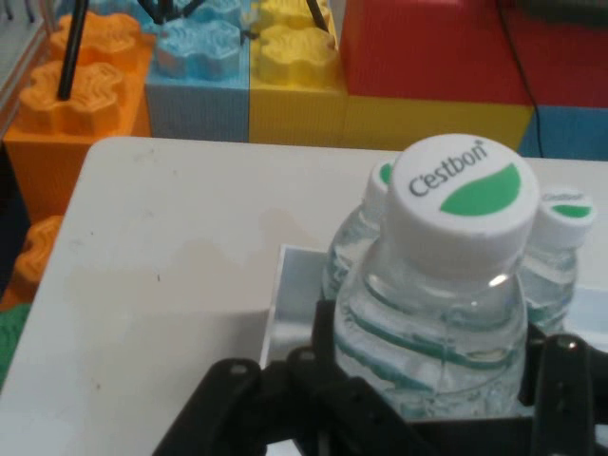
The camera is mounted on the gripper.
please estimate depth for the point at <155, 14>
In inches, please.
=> Approx. 35.3 in
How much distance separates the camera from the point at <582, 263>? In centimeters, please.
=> Approx. 53.4 cm
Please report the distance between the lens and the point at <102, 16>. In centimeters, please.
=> Approx. 89.3 cm
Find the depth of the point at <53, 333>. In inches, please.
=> Approx. 16.7 in
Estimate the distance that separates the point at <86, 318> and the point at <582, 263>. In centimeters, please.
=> Approx. 43.3 cm
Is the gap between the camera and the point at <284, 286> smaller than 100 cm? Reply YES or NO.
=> YES
